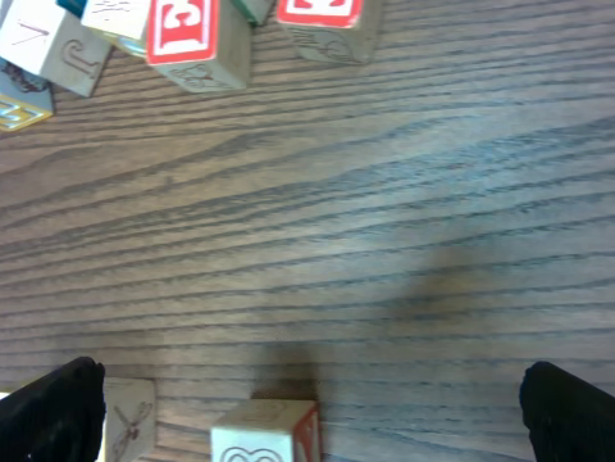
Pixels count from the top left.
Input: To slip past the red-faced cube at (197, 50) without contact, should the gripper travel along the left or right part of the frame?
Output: Right.
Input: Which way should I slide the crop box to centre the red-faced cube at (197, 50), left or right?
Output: Left.
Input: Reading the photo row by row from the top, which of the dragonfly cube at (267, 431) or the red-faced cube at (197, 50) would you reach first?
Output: The red-faced cube.
